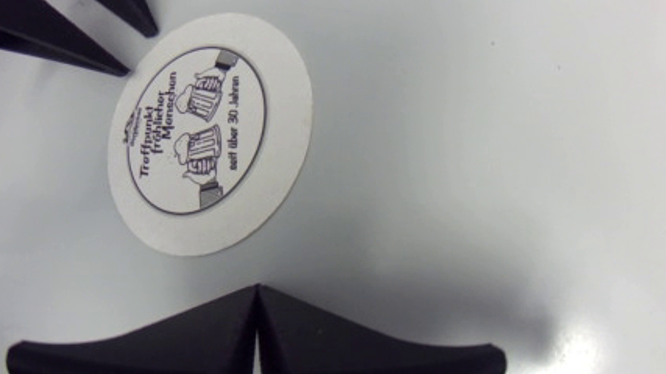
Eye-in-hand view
<question>How far does the camera sit from pixel (345, 45)? Use a full sentence.</question>
<answer>Measured from the camera, pixel (345, 45) is 11.7 centimeters away.</answer>
<question>distance from camera to pixel (531, 139)? Use a full sentence.</question>
<answer>From the viewpoint of this photo, pixel (531, 139) is 9.6 centimeters away.</answer>
<question>Could you estimate how far pixel (275, 22) is from the camera? Use a full sentence.</question>
<answer>Pixel (275, 22) lies at roughly 12.7 centimeters from the camera.</answer>
<question>Distance of pixel (523, 239) from the lens? Use a full sentence.</question>
<answer>The camera sees pixel (523, 239) at a depth of 9.4 centimeters.</answer>
<question>Is pixel (549, 215) more than 7 centimeters from where the picture was taken?</question>
<answer>yep</answer>
<question>camera to pixel (186, 240) distance pls
Use a full sentence.</question>
<answer>The camera sees pixel (186, 240) at a depth of 12.4 centimeters.</answer>
<question>In this picture, how far from the camera is pixel (410, 290)? Use a full sentence.</question>
<answer>Seen from the camera, pixel (410, 290) lies at a depth of 10.1 centimeters.</answer>
<question>Quick check: how far is pixel (275, 22) from pixel (186, 240)? Use a full sentence.</question>
<answer>The direct distance between pixel (275, 22) and pixel (186, 240) works out to 9.1 centimeters.</answer>
